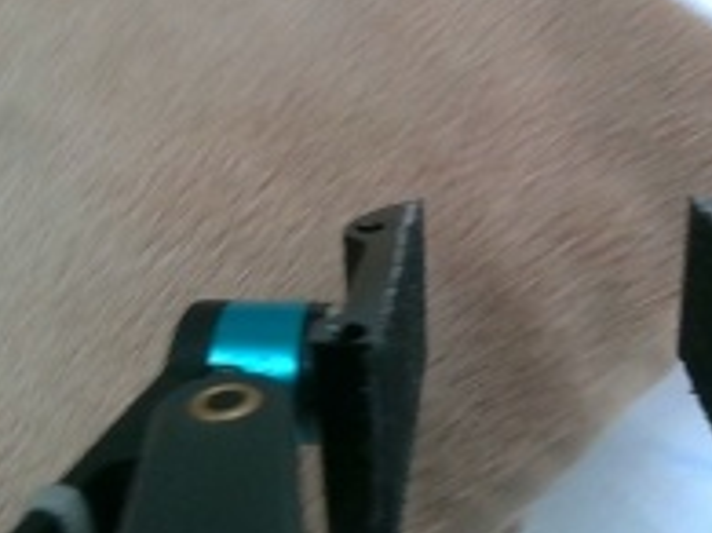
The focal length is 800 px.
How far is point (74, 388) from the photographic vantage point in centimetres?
16.6

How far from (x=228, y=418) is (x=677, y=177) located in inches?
4.53

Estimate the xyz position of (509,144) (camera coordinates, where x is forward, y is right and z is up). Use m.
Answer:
(0.167, 0.033, 0.026)

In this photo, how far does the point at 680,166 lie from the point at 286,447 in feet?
0.384

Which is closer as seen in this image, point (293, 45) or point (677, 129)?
point (677, 129)

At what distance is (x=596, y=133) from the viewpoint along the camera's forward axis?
162 mm

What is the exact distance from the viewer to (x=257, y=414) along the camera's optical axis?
7.0 cm

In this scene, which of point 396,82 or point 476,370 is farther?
point 396,82

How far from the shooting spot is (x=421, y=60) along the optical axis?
18.1 cm

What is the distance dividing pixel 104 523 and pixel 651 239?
0.113 meters

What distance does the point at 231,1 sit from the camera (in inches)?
7.97

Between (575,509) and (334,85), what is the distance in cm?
10.6

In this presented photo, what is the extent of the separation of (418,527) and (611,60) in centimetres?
10.6

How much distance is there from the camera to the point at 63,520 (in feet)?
0.227

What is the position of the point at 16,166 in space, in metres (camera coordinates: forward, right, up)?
(0.197, -0.078, 0.024)

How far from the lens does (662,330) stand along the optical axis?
13.9cm

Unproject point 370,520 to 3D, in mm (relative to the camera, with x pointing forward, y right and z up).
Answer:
(78, 2, -24)

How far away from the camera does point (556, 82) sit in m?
0.169

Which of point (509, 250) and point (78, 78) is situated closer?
point (509, 250)

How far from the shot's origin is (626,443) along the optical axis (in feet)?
0.449

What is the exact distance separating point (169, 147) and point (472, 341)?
0.085 meters
